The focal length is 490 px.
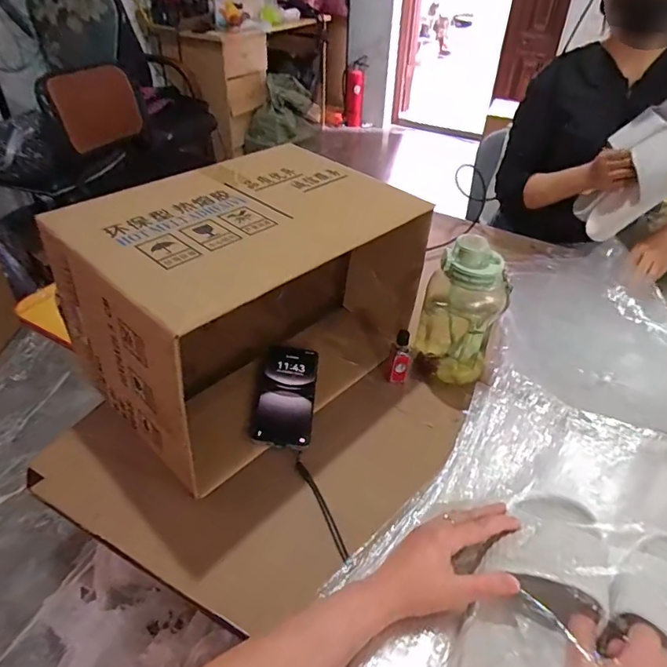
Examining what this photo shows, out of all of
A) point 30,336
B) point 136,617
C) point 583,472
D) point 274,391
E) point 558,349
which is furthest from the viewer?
point 30,336

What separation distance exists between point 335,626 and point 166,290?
1.128 ft

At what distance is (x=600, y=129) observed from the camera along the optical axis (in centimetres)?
106.5

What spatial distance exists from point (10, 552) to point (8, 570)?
0.05 metres

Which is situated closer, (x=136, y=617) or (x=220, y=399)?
(x=220, y=399)

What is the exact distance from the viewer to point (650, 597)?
424mm

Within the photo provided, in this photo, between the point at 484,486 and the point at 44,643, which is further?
the point at 44,643

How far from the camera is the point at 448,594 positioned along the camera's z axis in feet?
1.48

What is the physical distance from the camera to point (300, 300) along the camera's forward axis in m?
0.70

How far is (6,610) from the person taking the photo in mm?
1083

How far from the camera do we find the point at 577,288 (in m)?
0.88

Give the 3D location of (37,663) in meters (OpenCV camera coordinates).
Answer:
(-0.610, 0.679, 1.006)

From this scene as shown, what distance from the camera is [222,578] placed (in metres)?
0.51

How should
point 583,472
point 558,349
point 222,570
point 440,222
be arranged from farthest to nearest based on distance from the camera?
point 440,222
point 558,349
point 583,472
point 222,570

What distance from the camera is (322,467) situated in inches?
23.84

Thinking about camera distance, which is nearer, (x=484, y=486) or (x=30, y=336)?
(x=484, y=486)

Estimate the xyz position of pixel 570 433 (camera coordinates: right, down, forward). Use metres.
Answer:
(0.285, 0.120, 0.587)

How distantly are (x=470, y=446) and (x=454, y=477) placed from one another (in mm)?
41

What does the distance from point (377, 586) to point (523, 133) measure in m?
1.04

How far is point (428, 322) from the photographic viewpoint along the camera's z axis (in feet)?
2.31

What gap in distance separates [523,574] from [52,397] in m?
1.57

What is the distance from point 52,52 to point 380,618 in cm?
242.6

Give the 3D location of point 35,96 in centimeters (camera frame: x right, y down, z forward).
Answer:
(-90.7, -72.1, 148.8)
